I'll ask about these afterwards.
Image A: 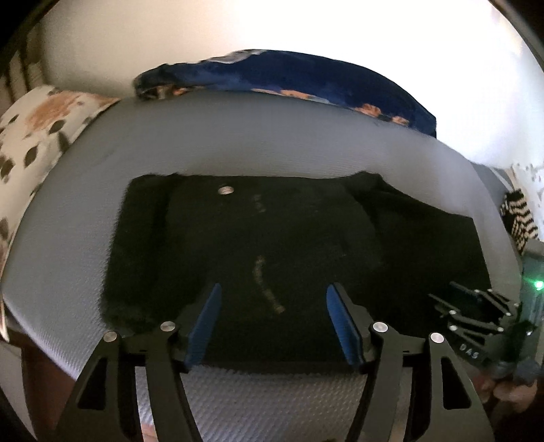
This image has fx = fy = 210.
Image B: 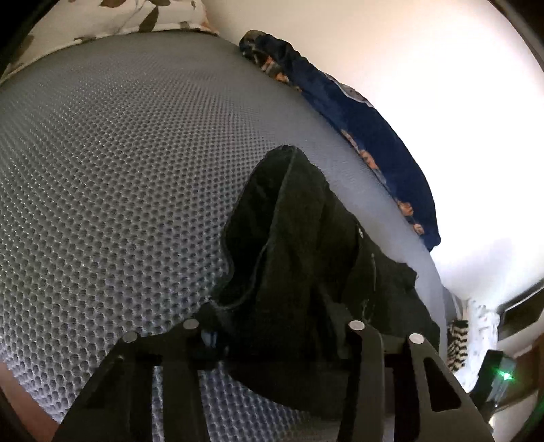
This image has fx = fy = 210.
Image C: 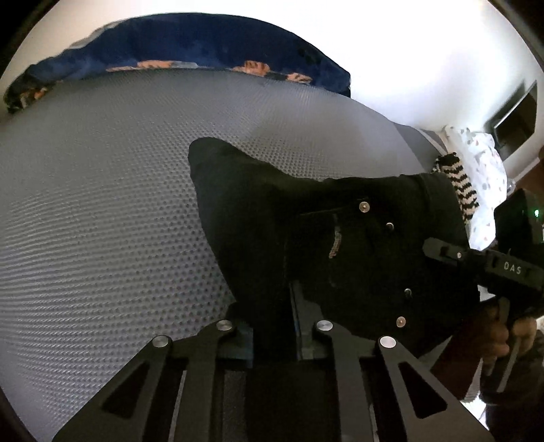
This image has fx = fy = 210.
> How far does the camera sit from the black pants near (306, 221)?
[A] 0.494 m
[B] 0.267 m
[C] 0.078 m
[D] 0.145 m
D
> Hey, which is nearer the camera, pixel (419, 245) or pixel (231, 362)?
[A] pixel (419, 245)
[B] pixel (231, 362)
B
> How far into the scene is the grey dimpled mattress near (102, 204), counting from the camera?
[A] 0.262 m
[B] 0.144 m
B
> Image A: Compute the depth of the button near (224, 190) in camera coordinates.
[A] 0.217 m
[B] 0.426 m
A
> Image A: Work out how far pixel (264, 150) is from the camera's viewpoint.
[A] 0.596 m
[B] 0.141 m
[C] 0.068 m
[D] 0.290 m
D
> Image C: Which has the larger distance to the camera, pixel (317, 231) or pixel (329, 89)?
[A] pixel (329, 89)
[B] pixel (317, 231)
A
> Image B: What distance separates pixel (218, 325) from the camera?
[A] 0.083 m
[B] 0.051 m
A
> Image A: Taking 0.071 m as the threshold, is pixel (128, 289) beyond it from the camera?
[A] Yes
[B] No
A
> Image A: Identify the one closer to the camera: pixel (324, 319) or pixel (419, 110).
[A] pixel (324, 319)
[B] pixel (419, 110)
A
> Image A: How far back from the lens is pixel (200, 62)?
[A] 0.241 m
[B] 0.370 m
B
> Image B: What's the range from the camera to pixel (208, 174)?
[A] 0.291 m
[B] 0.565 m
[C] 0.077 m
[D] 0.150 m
D
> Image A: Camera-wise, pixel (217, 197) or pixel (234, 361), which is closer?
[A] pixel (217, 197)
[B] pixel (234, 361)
B
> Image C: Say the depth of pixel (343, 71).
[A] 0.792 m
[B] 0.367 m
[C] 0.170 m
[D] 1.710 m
B
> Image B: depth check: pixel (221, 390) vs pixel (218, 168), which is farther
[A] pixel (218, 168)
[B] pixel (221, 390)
A
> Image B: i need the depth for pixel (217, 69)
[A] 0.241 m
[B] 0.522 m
A
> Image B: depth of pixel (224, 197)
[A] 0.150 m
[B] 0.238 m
A
